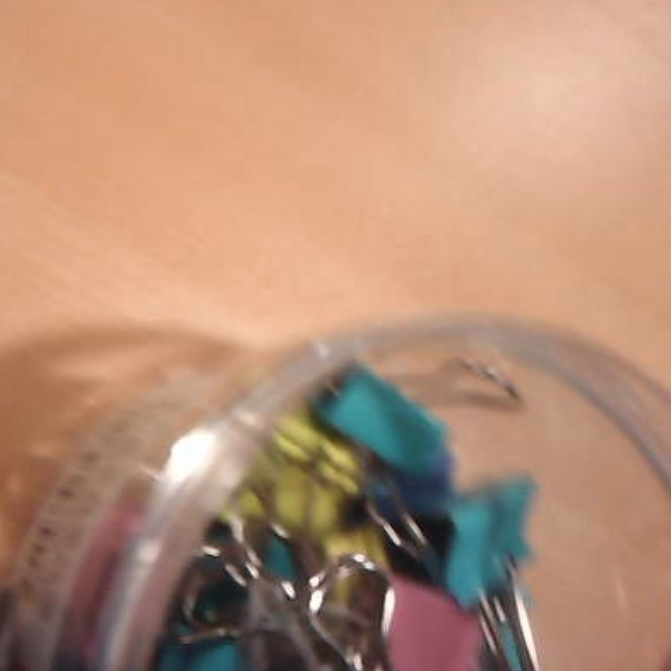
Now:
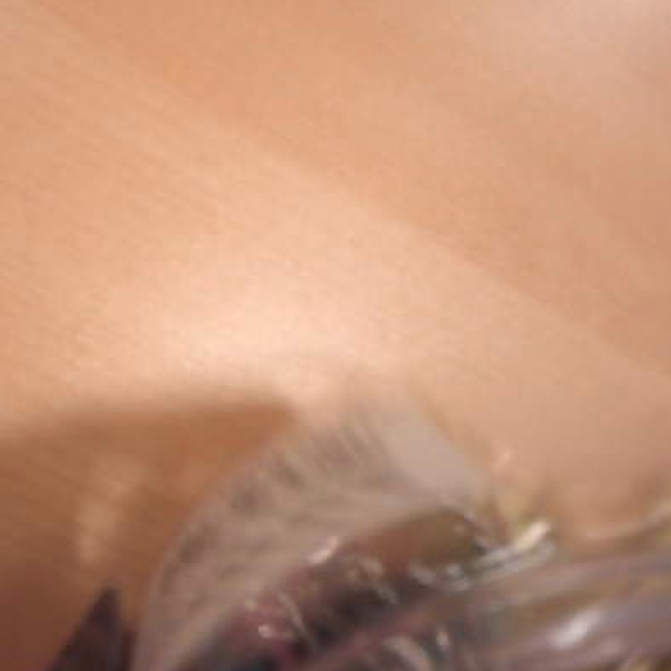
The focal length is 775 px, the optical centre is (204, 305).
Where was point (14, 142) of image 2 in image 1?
[15, 309]
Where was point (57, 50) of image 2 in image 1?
[57, 228]
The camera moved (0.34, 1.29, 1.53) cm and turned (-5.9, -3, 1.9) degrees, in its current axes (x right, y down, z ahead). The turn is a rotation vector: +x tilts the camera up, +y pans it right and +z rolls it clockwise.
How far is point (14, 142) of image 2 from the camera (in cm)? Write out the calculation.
Match in image 1: (15, 309)
Lens distortion: small
Without the rotation = (15, 309) rotated by (5.9, 3, -1.9) degrees = (56, 235)
Shift in y = 235 − 142 = 93 px
Pixels from centre = 235 − 305 = -70 px
Depth = (focal length × move down − pixels from centre × move ahead) / shift = (775 × 1.29 − (-70) × 1.53) / 93 = (999.75 − (-107.1)) / 93 = 1106.85 / 93 = 11.9 cm
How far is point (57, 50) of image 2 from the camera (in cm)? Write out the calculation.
Match in image 1: (57, 228)
Lens distortion: small
Without the rotation = (57, 228) rotated by (5.9, 3, -1.9) degrees = (93, 152)
Shift in y = 152 − 50 = 102 px
Pixels from centre = 152 − 305 = -153 px
Depth = (focal length × move down − pixels from centre × move ahead) / shift = (775 × 1.29 − (-153) × 1.53) / 102 = (999.75 − (-234.09)) / 102 = 1233.84 / 102 = 12.1 cm
